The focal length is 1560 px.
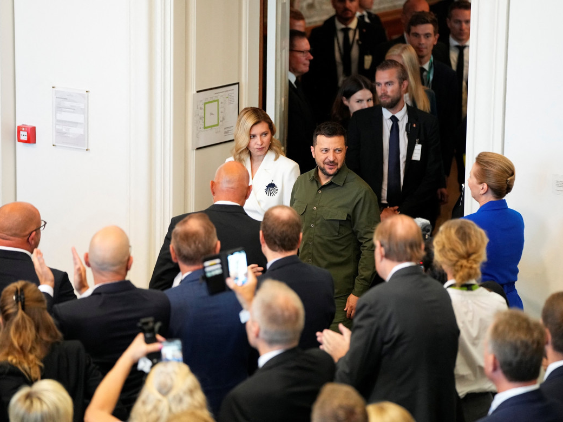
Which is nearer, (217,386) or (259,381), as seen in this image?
(259,381)

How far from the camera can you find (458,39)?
13.2m

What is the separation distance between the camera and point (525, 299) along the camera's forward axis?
9.05 m

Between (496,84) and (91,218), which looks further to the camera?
(91,218)

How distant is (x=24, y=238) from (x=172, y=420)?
3487mm

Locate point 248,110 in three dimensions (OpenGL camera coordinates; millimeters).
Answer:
(-212, 650, -10110)

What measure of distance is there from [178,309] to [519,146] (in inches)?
127

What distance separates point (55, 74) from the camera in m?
11.3

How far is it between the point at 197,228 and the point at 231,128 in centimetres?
506

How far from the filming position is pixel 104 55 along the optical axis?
35.7ft

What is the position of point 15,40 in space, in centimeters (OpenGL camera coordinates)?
(-198, 127, -1163)

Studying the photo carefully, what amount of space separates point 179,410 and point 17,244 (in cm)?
306

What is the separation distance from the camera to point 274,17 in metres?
11.7

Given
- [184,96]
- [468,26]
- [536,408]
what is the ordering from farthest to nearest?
[468,26] > [184,96] > [536,408]

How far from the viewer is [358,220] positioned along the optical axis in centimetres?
922

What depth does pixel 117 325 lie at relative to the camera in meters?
6.01

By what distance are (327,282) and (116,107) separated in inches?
177

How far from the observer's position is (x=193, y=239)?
6.54 m

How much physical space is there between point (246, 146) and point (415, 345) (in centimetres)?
459

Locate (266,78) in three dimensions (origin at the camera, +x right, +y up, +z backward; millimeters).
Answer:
(-115, 1026, -12055)

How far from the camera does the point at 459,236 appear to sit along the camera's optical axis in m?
6.29

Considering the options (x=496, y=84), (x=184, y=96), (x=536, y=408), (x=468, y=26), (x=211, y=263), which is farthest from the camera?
(x=468, y=26)
